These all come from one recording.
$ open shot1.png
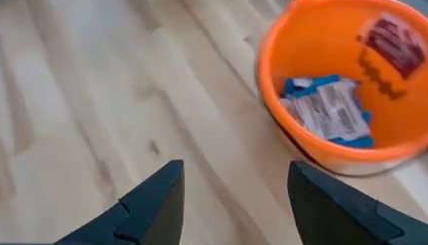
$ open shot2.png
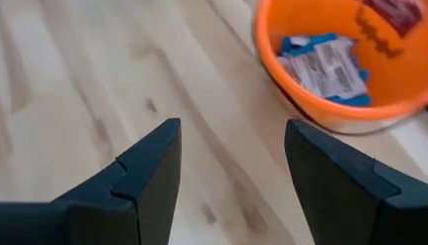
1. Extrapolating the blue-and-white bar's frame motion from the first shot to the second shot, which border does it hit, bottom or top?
top
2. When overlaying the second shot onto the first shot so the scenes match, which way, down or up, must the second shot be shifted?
down
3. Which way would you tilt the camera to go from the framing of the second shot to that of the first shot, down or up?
up
